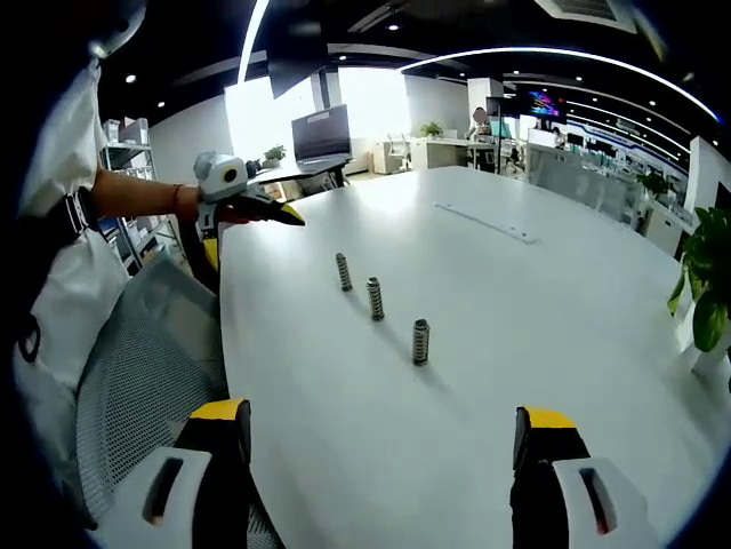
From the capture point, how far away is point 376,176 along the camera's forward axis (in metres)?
4.472

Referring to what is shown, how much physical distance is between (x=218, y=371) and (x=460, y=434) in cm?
31.9

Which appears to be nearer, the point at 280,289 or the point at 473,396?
the point at 473,396

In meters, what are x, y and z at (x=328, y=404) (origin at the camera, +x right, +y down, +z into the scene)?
(-0.048, 0.111, 0.218)

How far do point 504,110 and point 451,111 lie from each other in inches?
98.77

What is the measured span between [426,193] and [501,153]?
414.9 cm

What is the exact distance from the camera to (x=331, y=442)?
0.186 metres

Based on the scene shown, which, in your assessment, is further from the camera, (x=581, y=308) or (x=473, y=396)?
(x=581, y=308)

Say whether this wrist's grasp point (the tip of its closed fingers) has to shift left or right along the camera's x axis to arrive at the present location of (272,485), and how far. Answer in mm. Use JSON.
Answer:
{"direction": "left", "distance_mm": 96}

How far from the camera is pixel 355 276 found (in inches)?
15.34

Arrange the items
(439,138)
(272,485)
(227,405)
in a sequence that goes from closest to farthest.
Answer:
(227,405) → (272,485) → (439,138)

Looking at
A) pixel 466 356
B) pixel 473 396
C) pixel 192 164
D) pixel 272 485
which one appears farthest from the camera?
pixel 192 164

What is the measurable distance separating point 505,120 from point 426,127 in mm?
1584

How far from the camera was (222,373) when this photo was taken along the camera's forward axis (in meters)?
0.283

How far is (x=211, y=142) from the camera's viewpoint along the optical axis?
2733 millimetres

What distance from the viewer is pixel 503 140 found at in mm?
3338

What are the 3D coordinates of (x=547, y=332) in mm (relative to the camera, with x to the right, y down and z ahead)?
(218, 51, 250)

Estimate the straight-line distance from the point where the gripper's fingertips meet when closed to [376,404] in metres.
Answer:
0.101

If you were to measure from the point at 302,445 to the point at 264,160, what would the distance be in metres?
3.585

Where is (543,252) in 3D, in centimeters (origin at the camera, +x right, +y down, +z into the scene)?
(33.3, -7.9, 39.7)

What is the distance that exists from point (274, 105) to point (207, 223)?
4.361m

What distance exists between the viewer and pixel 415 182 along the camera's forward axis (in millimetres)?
863

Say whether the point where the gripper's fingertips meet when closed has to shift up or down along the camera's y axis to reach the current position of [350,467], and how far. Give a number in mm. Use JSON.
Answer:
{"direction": "down", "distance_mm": 87}

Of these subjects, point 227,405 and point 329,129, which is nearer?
point 227,405

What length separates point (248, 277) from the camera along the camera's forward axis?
42.8 centimetres

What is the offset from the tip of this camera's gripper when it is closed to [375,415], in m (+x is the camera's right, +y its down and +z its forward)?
(-0.005, 0.054, 0.080)

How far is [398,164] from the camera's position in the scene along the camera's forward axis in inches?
173.32
